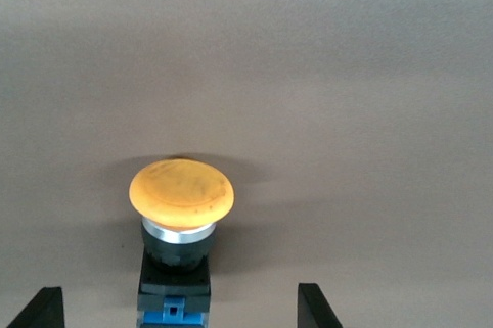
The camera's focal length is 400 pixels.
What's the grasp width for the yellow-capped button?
1.5 inches
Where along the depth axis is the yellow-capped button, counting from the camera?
5.8 inches
